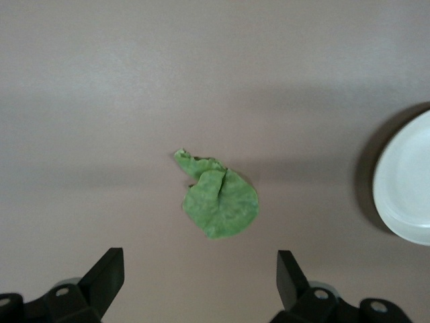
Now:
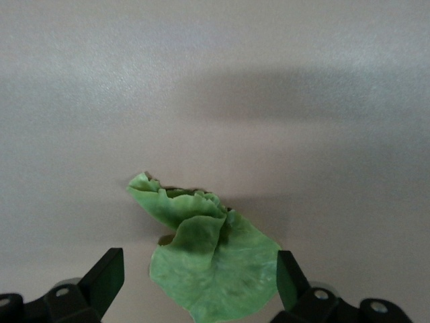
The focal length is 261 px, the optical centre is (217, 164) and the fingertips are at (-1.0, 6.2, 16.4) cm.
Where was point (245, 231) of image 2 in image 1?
[236, 180]
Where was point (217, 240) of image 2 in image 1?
[220, 185]
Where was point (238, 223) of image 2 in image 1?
[232, 176]
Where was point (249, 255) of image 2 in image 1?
[238, 195]
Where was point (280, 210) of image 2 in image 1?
[255, 170]
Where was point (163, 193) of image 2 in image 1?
[192, 159]
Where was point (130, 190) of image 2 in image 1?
[174, 158]
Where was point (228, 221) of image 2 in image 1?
[226, 175]
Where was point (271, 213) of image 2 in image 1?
[250, 171]
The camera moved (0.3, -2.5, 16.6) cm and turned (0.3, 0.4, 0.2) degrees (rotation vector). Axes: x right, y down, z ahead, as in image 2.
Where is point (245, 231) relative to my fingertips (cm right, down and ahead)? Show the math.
Same point in image 1: (236, 180)
Lens distortion: small
Without the rotation = (236, 180) rotated by (-0.3, -0.4, -0.2) degrees = (234, 181)
Parallax in y = 181 - 231 = -50 px
Pixels from centre = 181 - 164 = 17 px
Depth = (focal length × move down - pixels from centre × move ahead) / parallax = (261 × (-2.5) - 17 × 16.6) / (-50) = (-652.5 - 282.2) / (-50) = -934.7 / (-50) = 18.7 cm
Right of the camera = (x - centre x) × depth / focal length = (245 - 217) × 18.7 / 261 = 2.0 cm
Down from the camera = (y - centre y) × depth / focal length = (231 - 164) × 18.7 / 261 = 4.8 cm
From the fingertips = (right, down, depth) - fingertips = (2.0, 4.8, 18.7) - (-1.0, 6.2, 16.4) = (3.0, -1.4, 2.3) cm
Is that point where the fingertips would close? no
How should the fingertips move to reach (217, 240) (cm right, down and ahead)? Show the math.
Same point in image 1: (220, 185)
Lens distortion: small
Without the rotation = (220, 185) rotated by (-0.3, -0.4, -0.2) degrees = (218, 186)
Parallax in y = 186 - 240 = -54 px
Pixels from centre = 186 - 164 = 22 px
Depth = (focal length × move down - pixels from centre × move ahead) / parallax = (261 × (-2.5) - 22 × 16.6) / (-54) = (-652.5 - 365.2) / (-54) = -1017.7 / (-54) = 18.8 cm
Right of the camera = (x - centre x) × depth / focal length = (217 - 217) × 18.8 / 261 = 0.0 cm
Down from the camera = (y - centre y) × depth / focal length = (240 - 164) × 18.8 / 261 = 5.5 cm
From the fingertips = (right, down, depth) - fingertips = (0.0, 5.5, 18.8) - (-1.0, 6.2, 16.4) = (1.0, -0.7, 2.4) cm
Is that point where the fingertips would close? no
